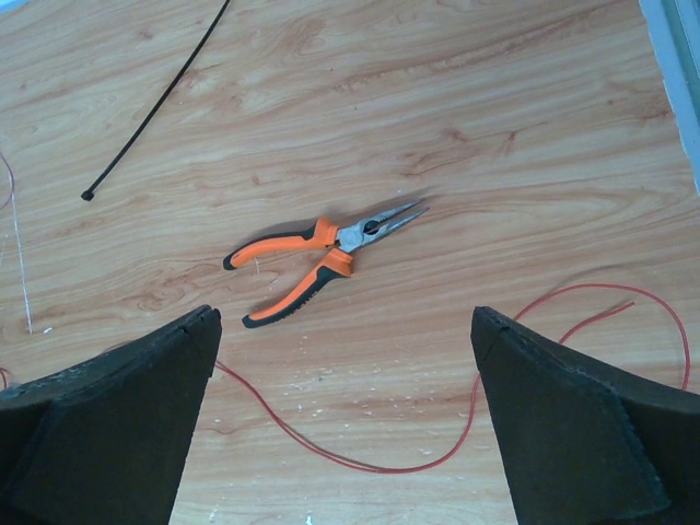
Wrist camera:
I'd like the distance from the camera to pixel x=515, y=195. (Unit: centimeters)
30
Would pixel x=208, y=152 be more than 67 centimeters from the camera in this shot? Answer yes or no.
No.
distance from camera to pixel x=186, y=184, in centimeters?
37
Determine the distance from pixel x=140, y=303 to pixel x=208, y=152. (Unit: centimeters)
14
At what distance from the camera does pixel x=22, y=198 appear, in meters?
0.41
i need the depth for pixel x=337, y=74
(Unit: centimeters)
35
